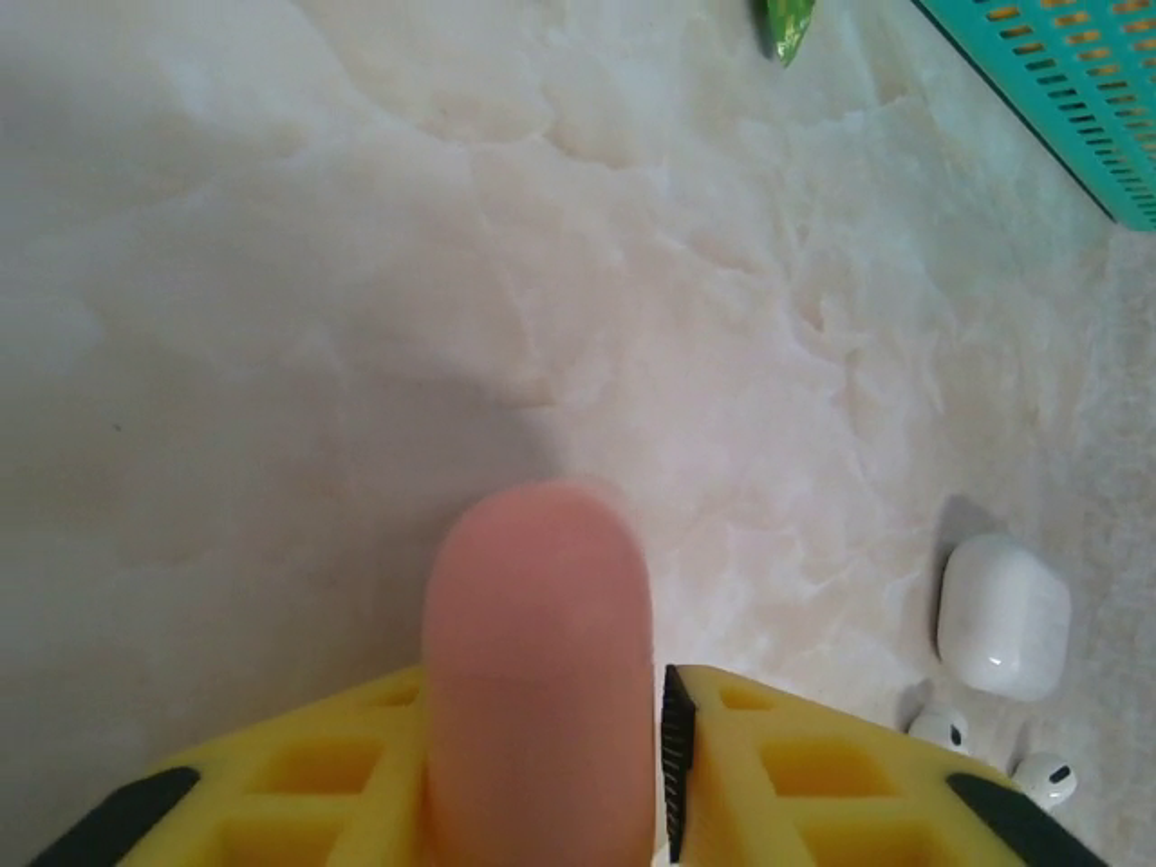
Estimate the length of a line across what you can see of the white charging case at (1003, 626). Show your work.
True span ~ 4.4 cm
Endpoints: (995, 693), (1014, 540)
Apparent span = sqrt((1014 - 995)**2 + (693 - 540)**2) = 154 px
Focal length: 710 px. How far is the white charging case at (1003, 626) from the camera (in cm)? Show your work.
Depth = focal length * true span / apparent span = 710 * 4.4 / 154 = 20.3 cm
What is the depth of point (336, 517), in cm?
9.4
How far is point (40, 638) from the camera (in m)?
0.074
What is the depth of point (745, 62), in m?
0.155
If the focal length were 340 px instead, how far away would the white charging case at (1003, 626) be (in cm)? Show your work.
Depth = focal length * true span / apparent span = 340 * 4.4 / 154 = 9.7 cm
